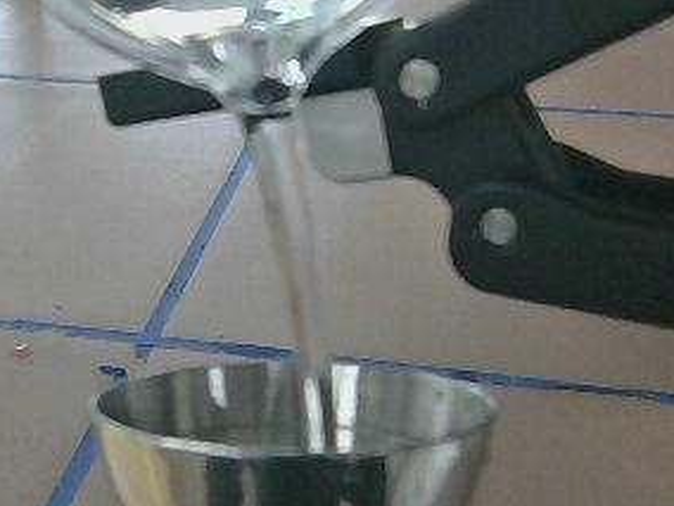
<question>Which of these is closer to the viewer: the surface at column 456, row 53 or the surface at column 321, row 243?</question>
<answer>The surface at column 456, row 53 is nearer.</answer>
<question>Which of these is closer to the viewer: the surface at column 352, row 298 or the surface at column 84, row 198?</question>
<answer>The surface at column 352, row 298 is nearer.</answer>
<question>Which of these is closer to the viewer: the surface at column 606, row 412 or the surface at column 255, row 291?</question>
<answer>The surface at column 606, row 412 is nearer.</answer>
